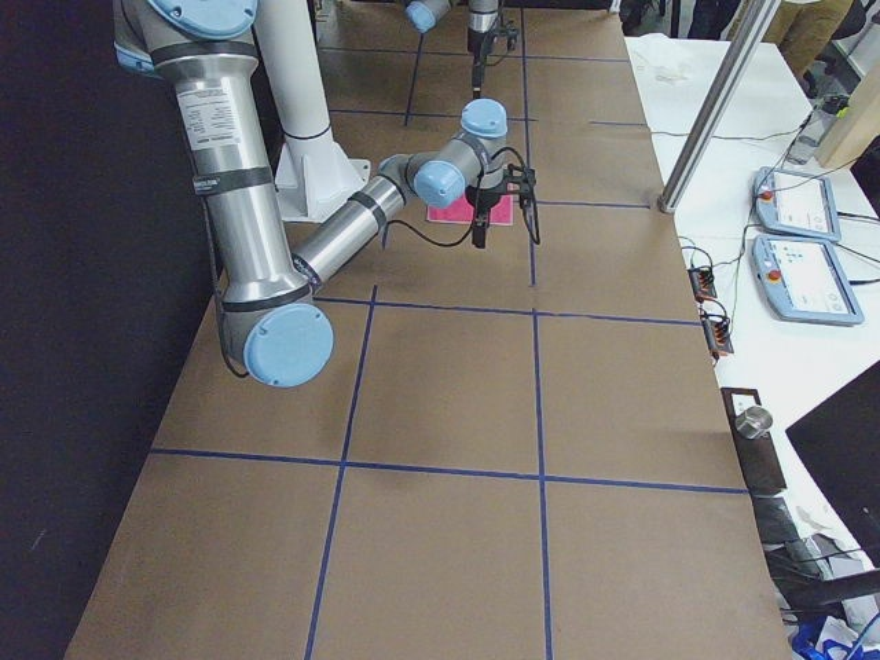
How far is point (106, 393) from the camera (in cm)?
102.8
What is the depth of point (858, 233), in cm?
153.8
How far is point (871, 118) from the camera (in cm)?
156.8
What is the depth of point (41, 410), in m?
0.853
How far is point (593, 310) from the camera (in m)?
1.245
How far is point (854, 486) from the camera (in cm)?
87.4
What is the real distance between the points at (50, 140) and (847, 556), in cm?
160.1
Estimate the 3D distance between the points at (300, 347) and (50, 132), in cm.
55.6
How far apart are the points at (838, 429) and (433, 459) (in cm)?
72.4
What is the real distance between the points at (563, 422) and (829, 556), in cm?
56.3
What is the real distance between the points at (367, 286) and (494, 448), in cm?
51.7
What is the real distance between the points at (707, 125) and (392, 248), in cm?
82.3
